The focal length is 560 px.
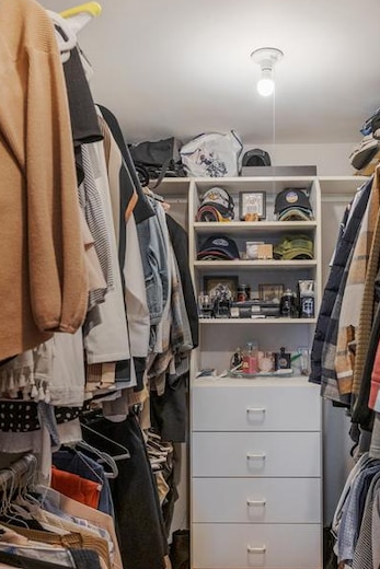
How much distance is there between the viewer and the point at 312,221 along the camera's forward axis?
270cm

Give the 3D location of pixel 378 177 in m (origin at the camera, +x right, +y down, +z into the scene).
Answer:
(0.45, -0.25, 1.31)

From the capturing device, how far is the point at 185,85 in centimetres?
234

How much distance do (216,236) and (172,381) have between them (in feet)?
2.74

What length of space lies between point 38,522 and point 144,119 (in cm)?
205

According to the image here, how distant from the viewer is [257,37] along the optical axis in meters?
1.94

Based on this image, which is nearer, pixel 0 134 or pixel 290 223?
pixel 0 134

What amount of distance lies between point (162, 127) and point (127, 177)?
62.0 inches

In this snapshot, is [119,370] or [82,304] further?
[119,370]

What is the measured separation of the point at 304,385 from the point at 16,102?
6.85 feet

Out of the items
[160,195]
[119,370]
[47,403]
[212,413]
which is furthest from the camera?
[160,195]

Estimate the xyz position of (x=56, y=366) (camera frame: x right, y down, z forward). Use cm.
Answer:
(-21, 13, 92)

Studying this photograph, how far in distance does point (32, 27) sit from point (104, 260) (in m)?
0.41

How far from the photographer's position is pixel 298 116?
266cm

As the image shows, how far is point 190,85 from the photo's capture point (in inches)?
92.0

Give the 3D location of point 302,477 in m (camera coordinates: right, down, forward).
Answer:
(0.52, 0.89, 2.48)

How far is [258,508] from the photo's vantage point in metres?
2.49

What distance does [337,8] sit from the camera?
5.75 feet

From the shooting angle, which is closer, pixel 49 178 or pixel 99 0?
pixel 49 178

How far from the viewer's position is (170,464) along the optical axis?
260 cm

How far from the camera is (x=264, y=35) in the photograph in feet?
6.33

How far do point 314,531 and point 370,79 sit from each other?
196 centimetres

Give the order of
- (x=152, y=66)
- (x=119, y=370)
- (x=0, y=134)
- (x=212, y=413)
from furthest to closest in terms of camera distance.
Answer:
1. (x=212, y=413)
2. (x=152, y=66)
3. (x=119, y=370)
4. (x=0, y=134)
